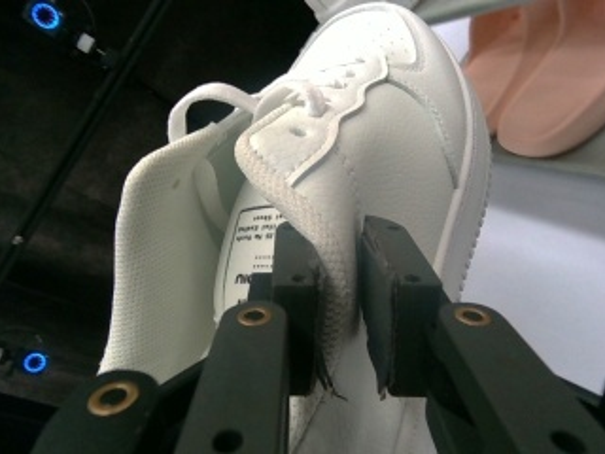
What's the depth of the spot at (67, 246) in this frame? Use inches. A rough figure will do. 49
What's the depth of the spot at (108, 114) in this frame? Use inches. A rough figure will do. 47
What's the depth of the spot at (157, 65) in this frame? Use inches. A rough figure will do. 47
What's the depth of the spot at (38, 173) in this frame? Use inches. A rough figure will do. 46
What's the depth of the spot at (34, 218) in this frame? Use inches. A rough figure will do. 46
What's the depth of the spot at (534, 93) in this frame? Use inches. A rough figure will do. 15
